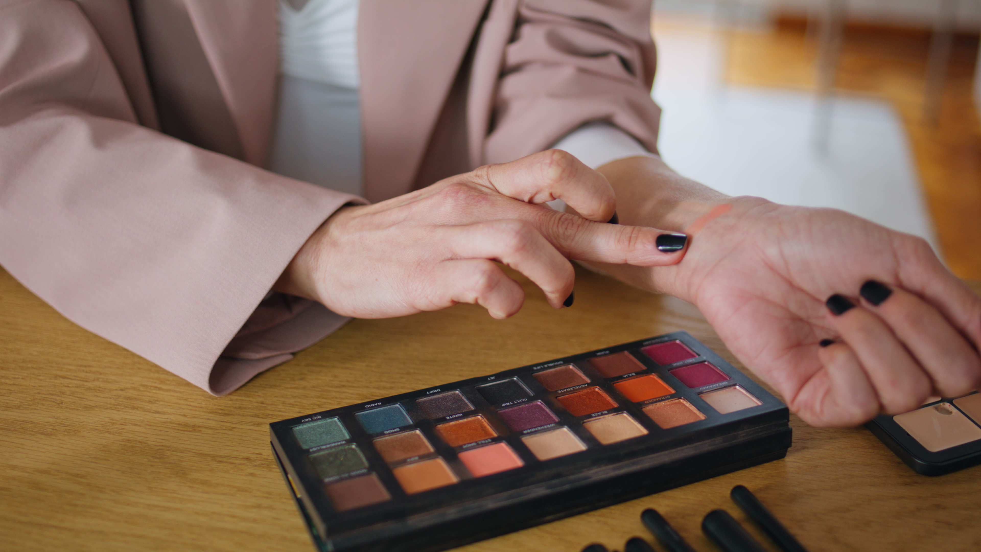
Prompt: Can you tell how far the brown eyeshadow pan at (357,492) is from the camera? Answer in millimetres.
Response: 393

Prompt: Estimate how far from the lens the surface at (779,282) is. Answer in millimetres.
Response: 454

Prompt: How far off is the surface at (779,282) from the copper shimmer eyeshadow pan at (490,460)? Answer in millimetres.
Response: 160

